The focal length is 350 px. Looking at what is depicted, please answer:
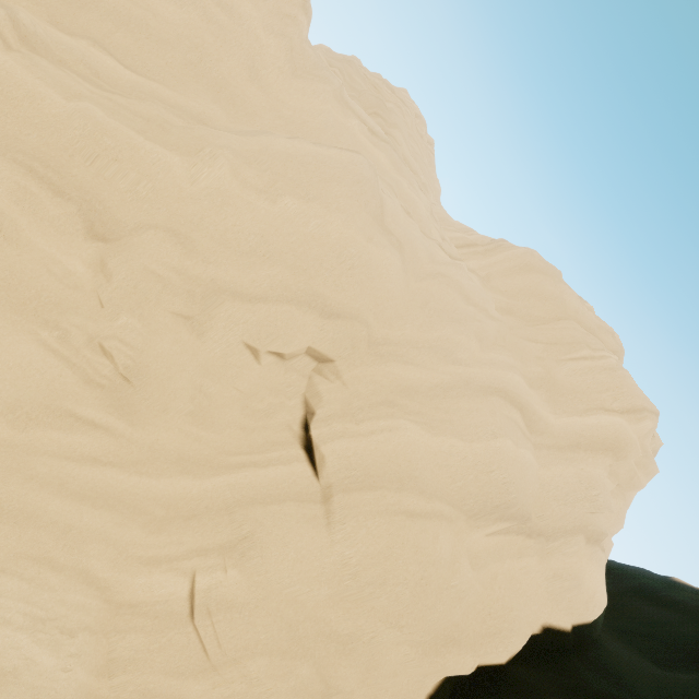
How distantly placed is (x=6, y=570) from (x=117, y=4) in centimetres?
1064

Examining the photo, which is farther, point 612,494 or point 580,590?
point 612,494

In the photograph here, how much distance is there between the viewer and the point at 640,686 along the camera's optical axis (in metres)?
6.12

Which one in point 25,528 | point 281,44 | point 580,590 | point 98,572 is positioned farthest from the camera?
point 281,44

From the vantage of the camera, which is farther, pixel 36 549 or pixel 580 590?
pixel 580 590

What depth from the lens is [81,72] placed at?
6.46 m

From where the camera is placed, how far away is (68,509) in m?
6.05

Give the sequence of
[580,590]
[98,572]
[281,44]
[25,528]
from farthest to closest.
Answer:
[281,44]
[580,590]
[98,572]
[25,528]

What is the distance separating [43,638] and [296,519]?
4190mm

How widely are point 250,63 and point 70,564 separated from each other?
35.1 feet

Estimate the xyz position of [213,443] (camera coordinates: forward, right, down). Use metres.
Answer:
(7.34, -2.85, 1.98)

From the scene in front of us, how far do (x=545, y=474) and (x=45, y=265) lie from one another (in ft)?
34.0

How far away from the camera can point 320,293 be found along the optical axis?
7.05 m

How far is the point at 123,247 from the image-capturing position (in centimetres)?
619

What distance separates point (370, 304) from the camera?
24.7 ft

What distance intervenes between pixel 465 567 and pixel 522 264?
27.9ft

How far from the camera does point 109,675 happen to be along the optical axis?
5.85 meters

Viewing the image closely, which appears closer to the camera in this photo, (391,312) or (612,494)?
(391,312)

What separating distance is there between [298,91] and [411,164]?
831 centimetres

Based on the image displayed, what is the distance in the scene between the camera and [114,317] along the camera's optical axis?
631cm

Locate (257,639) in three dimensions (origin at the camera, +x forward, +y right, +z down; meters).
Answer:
(5.61, -1.48, 4.65)

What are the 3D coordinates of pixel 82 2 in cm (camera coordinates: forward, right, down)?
(691, -528, -686)

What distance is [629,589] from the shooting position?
11023mm
